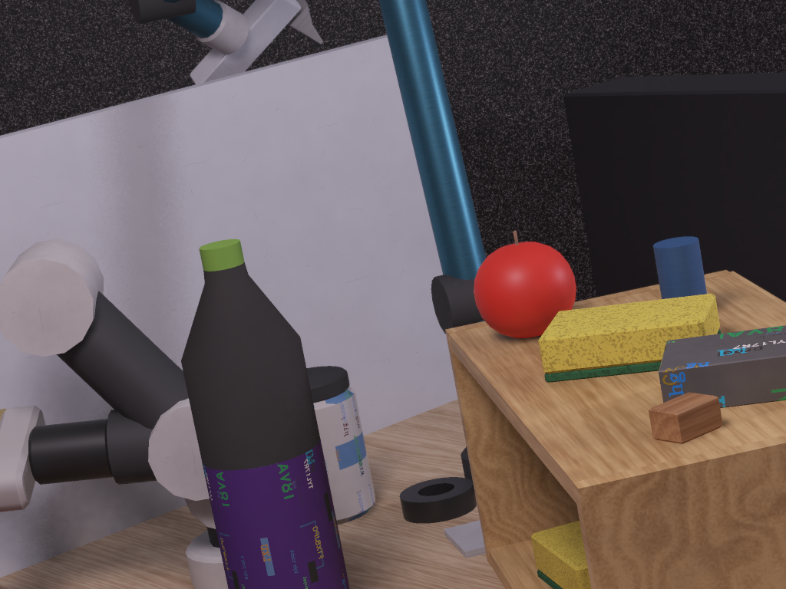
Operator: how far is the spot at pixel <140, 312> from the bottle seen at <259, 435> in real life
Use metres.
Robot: 0.48 m
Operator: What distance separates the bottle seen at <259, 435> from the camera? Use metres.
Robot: 1.60 m
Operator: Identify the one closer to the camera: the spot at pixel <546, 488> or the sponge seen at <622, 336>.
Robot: the sponge seen at <622, 336>
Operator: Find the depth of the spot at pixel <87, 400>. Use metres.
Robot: 2.02 m
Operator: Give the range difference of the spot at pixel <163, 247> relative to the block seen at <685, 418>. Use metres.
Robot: 0.71 m
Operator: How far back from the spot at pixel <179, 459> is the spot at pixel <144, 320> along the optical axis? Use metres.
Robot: 0.28 m
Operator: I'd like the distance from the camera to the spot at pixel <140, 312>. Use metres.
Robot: 2.05 m
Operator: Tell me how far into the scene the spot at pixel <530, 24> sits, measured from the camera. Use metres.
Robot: 4.35 m
